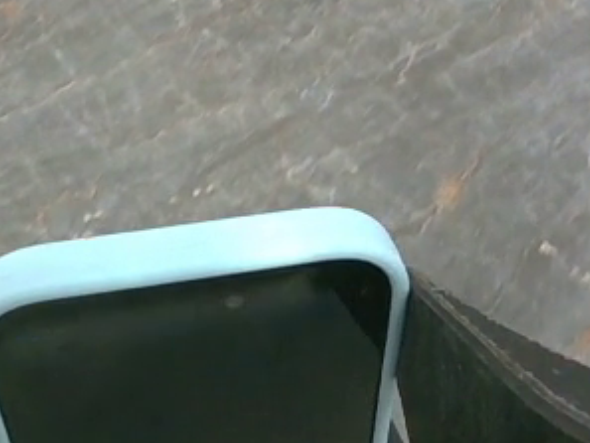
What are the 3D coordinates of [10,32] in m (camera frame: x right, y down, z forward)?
(-0.173, -0.115, 0.453)

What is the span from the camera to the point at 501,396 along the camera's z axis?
97 millimetres

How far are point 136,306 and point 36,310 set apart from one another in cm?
1.6

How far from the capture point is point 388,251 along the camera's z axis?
13.3cm

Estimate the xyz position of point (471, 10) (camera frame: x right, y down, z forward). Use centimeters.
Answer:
(10.5, -12.7, 47.4)

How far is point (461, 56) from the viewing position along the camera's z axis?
461 mm

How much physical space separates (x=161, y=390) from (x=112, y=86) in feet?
1.104

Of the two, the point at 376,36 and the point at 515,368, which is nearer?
the point at 515,368

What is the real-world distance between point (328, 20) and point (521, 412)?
1.314 ft

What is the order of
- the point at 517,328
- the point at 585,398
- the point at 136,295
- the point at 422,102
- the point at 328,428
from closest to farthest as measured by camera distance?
1. the point at 585,398
2. the point at 136,295
3. the point at 328,428
4. the point at 517,328
5. the point at 422,102

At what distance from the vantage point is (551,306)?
1.343 feet

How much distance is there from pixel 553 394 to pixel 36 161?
37.8cm

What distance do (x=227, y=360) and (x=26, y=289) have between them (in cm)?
3.7

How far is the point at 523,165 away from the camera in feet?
1.436

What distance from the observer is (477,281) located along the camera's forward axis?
1.353 feet

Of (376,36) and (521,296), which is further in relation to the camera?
(376,36)

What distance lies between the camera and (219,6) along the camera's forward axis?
18.37 inches

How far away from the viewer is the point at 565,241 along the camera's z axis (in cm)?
42.3

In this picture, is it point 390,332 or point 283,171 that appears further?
point 283,171

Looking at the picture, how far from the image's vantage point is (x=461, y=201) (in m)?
0.428

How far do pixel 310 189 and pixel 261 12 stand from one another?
120 mm

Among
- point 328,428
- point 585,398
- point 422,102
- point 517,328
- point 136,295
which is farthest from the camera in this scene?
point 422,102

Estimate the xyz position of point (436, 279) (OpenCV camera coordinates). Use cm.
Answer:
(7.1, 2.9, 41.1)
